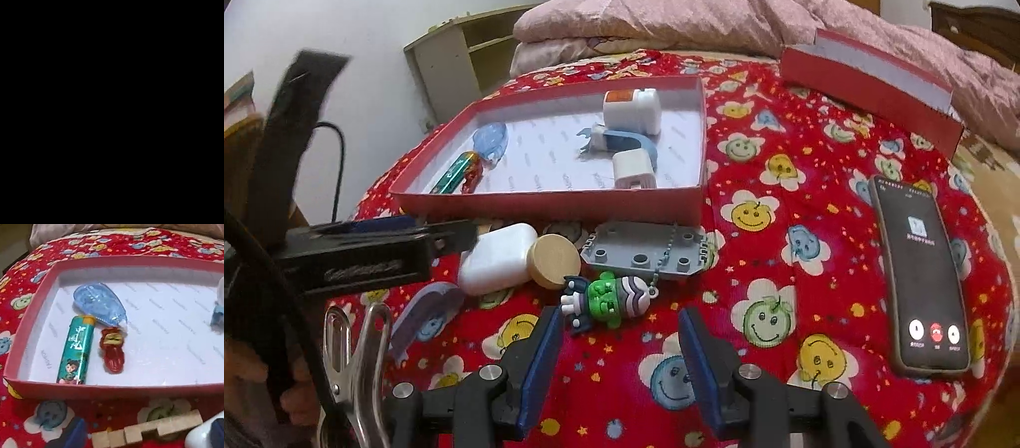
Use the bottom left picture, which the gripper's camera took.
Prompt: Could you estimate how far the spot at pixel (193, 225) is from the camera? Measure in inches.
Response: It's 23.3 inches away.

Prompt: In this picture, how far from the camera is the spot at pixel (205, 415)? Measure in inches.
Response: 5.0 inches.

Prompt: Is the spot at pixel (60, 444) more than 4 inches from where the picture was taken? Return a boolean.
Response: False

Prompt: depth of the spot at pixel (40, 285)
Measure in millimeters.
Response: Roughly 201 millimeters.

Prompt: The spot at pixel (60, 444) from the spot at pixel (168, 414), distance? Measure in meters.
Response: About 0.084 meters, straight-line.

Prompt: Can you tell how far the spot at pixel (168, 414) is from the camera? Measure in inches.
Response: Approximately 5.2 inches.

